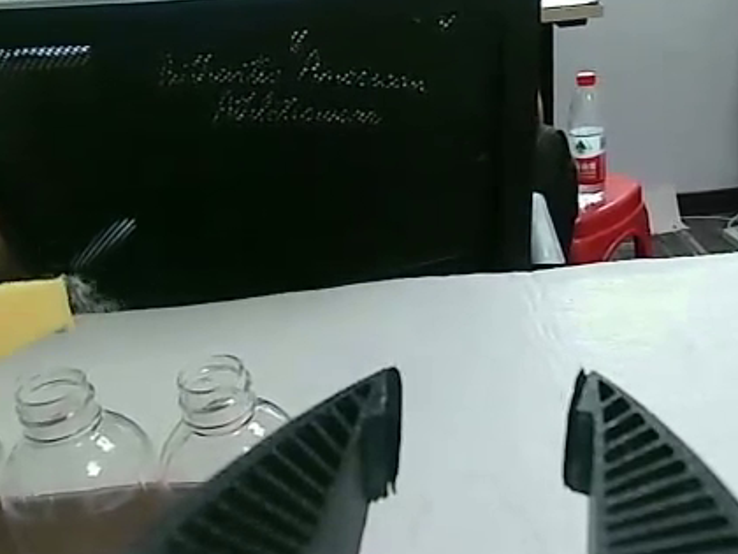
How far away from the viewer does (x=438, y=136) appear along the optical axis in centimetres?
58.9

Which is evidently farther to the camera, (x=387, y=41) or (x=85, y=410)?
(x=387, y=41)

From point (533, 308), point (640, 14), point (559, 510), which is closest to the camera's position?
point (559, 510)

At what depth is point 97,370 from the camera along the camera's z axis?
0.49 m

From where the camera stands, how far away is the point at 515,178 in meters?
0.60

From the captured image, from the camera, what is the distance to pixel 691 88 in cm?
195.0

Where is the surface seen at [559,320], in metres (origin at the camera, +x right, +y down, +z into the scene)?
(0.114, 0.026, 0.470)

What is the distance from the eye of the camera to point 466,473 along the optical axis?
0.36m

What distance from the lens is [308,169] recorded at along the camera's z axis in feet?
1.99

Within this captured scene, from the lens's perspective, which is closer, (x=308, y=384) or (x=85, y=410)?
(x=85, y=410)

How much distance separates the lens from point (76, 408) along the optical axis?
0.22 metres

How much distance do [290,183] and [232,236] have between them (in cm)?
6.7

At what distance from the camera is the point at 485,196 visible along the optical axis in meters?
0.61

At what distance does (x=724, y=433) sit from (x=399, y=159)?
319 mm

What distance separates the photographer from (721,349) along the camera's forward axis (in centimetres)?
42.7

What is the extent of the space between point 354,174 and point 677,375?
29.3 centimetres

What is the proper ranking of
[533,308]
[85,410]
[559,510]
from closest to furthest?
[85,410] → [559,510] → [533,308]

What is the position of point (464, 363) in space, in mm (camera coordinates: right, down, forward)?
(54, 48, 444)

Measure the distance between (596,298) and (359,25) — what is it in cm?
24.4

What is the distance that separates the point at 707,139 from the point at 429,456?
1.89 metres

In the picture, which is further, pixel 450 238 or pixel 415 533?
pixel 450 238

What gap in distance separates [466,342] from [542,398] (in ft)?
0.23

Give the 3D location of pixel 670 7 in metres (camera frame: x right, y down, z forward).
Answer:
(0.720, -0.644, 1.854)
